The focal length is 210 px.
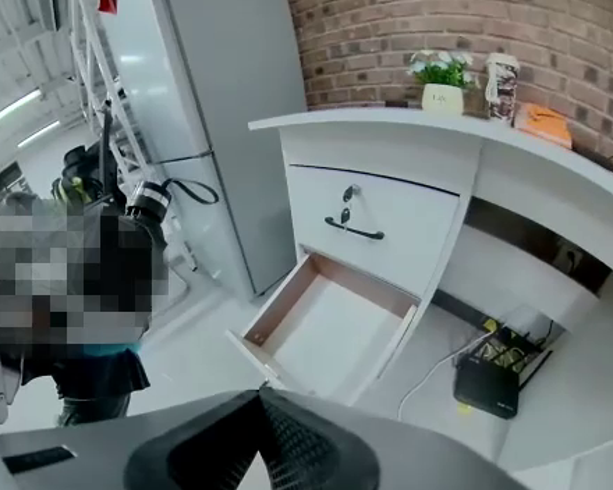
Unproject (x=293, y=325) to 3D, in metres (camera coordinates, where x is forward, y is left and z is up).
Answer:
(0.540, 0.031, -0.215)

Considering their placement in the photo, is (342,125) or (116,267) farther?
(342,125)

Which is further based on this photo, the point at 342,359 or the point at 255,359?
the point at 342,359

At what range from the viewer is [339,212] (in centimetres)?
38.9

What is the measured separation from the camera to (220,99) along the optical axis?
21.34 inches

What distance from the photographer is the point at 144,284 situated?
124mm

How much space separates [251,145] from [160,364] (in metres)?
0.973

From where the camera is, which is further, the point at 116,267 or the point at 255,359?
the point at 255,359

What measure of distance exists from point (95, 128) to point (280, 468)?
3443mm

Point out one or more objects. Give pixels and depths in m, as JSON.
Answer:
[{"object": "drawer", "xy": [286, 301], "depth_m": 0.536}]

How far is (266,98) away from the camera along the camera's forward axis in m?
0.667

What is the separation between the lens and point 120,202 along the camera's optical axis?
1605 millimetres

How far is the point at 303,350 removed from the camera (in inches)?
19.37

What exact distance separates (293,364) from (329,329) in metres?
0.129

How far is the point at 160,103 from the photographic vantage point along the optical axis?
1.677 feet

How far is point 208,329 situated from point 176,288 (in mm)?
413

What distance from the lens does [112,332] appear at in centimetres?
9.6

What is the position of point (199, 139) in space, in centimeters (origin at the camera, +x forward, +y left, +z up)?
(53.3, 28.5, 31.2)
